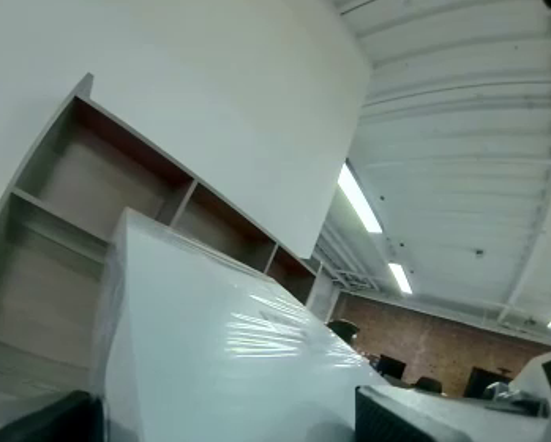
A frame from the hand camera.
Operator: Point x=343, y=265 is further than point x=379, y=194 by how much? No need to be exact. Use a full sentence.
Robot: Taking point x=379, y=194 as the reference, point x=343, y=265 is farther away by 2.17 m.
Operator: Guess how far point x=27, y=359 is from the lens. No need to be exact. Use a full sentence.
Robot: In this image, the depth of point x=27, y=359 is roughly 0.29 m.
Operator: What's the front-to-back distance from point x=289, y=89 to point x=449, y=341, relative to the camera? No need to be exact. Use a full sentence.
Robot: The difference in camera distance, point x=449, y=341 minus point x=289, y=89, is 3.16 m.
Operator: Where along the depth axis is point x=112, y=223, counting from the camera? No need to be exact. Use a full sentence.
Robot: Along the camera's viewing axis, point x=112, y=223 is 0.50 m out.
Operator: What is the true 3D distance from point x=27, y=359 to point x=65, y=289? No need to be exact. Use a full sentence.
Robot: Point x=27, y=359 and point x=65, y=289 sit about 0.19 m from each other.
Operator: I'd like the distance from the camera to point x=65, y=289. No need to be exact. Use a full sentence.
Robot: From the viewpoint of this photo, point x=65, y=289 is 0.40 m away.
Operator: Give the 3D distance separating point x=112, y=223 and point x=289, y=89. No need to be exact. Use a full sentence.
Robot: Point x=112, y=223 and point x=289, y=89 are 0.86 m apart.
